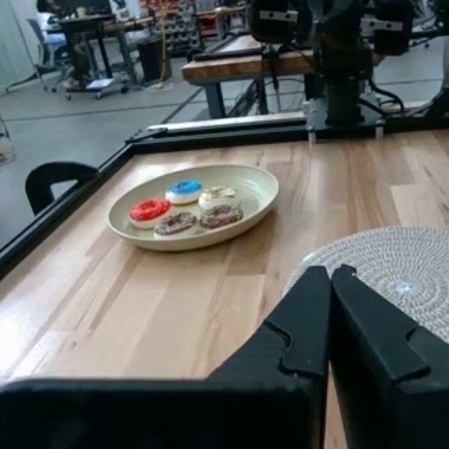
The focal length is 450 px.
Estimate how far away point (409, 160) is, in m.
0.64
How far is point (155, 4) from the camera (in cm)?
469.8
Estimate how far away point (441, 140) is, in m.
0.69
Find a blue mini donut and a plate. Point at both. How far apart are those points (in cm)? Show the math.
Blue mini donut: pixel (183, 187), depth ~ 55.6 cm
Plate: pixel (257, 186), depth ~ 57.6 cm
Gap in the image plane ~ 8.9 cm
Depth gap = 57.6 - 55.6 = 2.0 cm
Total distance = sqrt(gap in the image plane**2 + depth gap**2) = sqrt(8.9**2 + 2.0**2) = 9.1 cm
